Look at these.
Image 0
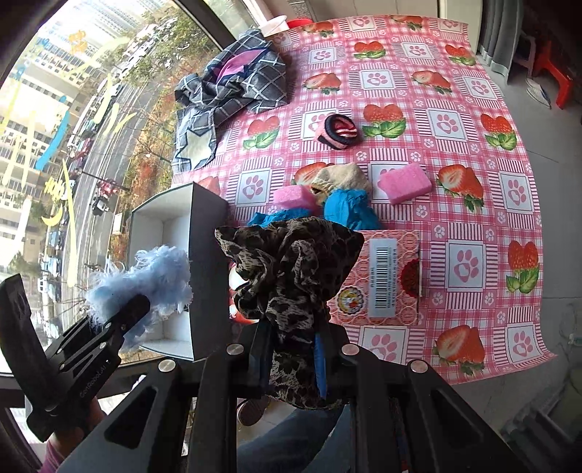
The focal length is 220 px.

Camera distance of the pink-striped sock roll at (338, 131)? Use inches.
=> Roughly 12.6 inches.
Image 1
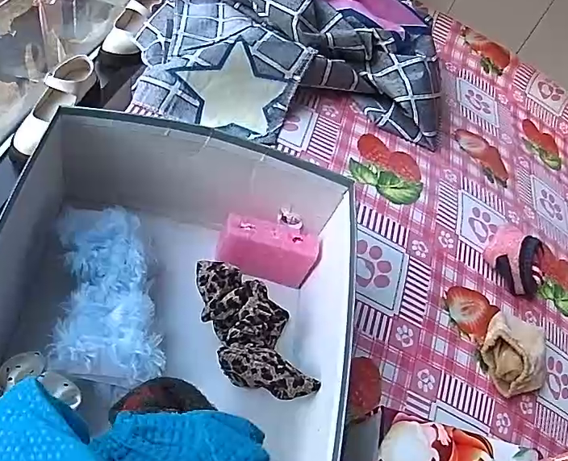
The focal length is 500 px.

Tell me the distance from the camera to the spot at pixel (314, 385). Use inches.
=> Maybe 11.0 inches.
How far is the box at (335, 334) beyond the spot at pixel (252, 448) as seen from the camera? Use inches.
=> The box at (335, 334) sits 8.1 inches further back.
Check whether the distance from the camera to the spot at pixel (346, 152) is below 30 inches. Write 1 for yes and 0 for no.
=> 1
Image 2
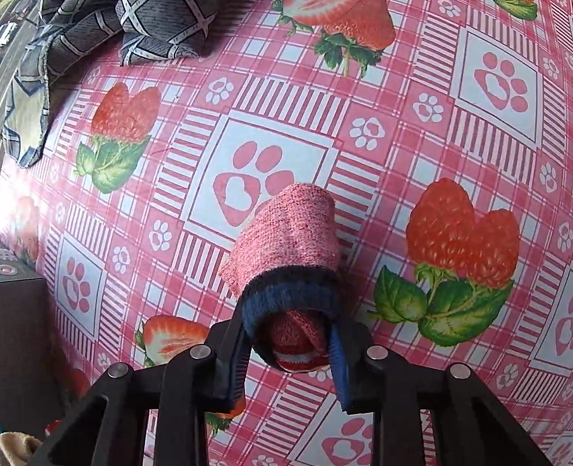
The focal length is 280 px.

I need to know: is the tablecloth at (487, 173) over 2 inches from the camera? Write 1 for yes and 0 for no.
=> 1
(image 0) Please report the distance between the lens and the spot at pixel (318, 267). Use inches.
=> 4.4 inches.
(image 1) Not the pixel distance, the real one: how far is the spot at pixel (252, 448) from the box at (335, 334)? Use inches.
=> They're about 8.3 inches apart.
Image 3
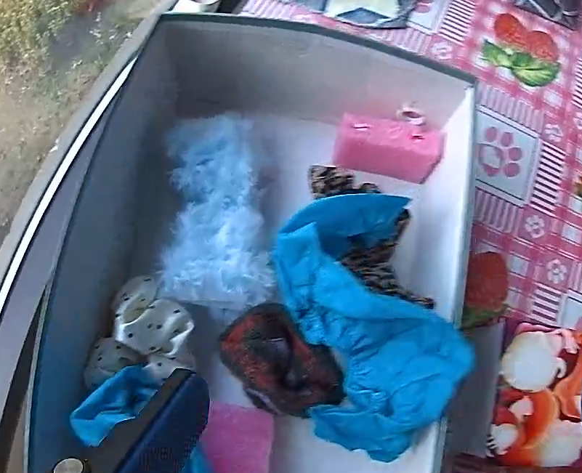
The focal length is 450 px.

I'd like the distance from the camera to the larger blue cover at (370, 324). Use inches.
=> About 8.3 inches from the camera.
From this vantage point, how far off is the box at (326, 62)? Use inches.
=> Somewhere near 10.6 inches.
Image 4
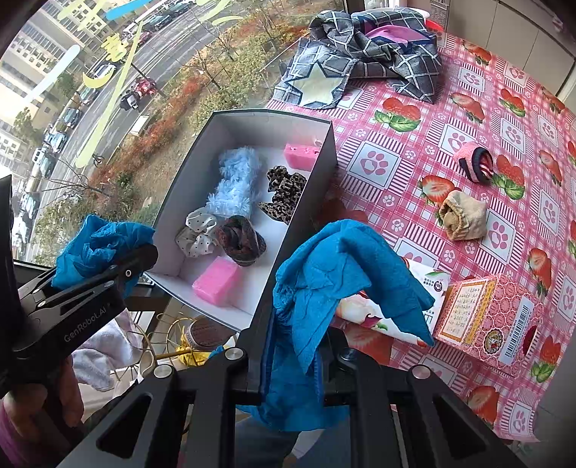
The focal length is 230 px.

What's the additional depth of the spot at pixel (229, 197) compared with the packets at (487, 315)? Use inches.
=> The spot at pixel (229, 197) is farther by 8.5 inches.
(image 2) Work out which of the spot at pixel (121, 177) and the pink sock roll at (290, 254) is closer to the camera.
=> It looks like the pink sock roll at (290, 254) is nearer.
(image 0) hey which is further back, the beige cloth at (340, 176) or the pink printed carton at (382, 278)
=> That would be the beige cloth.
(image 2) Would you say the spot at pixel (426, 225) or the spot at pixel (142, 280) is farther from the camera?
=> Probably the spot at pixel (142, 280).
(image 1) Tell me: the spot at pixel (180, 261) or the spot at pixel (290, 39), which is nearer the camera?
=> Looks like the spot at pixel (180, 261).
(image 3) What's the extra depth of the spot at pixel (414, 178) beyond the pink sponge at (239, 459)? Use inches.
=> Something like 3.0 inches.
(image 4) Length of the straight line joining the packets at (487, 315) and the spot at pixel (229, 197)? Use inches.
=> Roughly 14.1 inches in a straight line.
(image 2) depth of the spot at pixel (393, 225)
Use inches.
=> Close to 5.2 inches.
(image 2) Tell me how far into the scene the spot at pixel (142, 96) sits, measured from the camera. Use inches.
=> The spot at pixel (142, 96) sits about 6.4 inches away.
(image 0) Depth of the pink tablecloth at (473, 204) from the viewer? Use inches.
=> About 10.3 inches.
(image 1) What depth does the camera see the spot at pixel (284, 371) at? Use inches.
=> 10.7 inches or so.
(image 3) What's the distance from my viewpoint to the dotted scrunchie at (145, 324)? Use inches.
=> Depth: 9.3 inches.
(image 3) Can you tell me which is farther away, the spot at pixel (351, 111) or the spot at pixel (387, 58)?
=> I'd go with the spot at pixel (351, 111).
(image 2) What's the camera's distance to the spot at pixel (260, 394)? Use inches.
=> Its depth is about 5.8 inches.
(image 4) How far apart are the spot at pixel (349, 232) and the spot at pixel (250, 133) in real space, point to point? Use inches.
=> About 13.7 inches apart.
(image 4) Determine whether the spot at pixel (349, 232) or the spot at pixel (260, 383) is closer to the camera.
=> It looks like the spot at pixel (260, 383) is nearer.
